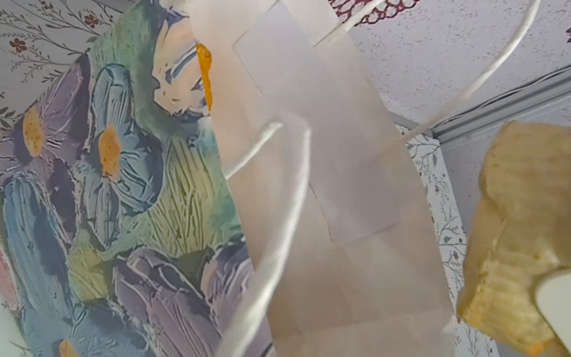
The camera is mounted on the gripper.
How do pixel <202, 189> and the braided fake bread at pixel <558, 215> compare, which is closer to the camera? -> Pixel <202, 189>, it seems.
How do pixel <466, 308> and the paper bag at pixel <134, 201> compare, which is closer to the camera? -> The paper bag at pixel <134, 201>, it seems.
How do pixel <489, 257> and pixel <29, 335> compare, which is closer to the camera? -> Pixel <489, 257>, it seems.
How do pixel <475, 122> and pixel <111, 0> compare, which is closer to the camera? -> Pixel <111, 0>, it seems.
please estimate depth for pixel <481, 120> -> Close to 0.972m.
In the actual world, the paper bag at pixel <134, 201> is how far from the braided fake bread at pixel <558, 215>? -> That's roughly 0.142m.
What distance separates pixel <202, 189> from pixel <29, 335>? -> They're about 0.242m apart.
